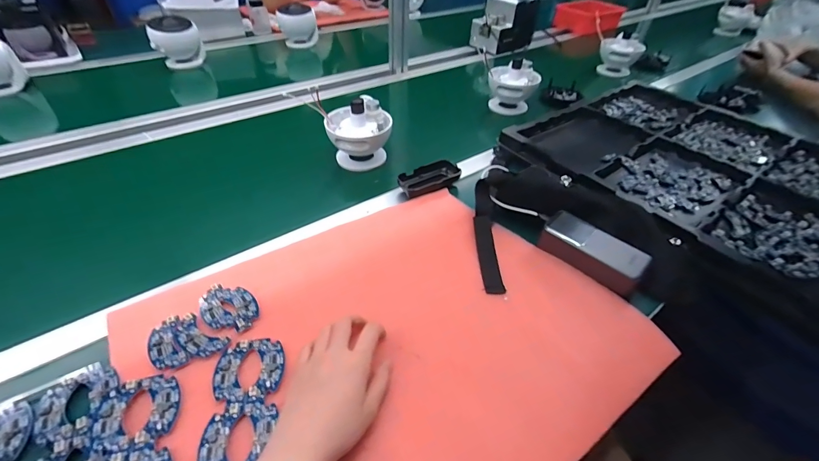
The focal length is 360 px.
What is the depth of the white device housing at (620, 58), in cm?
109.5
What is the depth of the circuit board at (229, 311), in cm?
40.7
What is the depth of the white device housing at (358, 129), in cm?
65.3
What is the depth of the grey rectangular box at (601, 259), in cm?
47.8
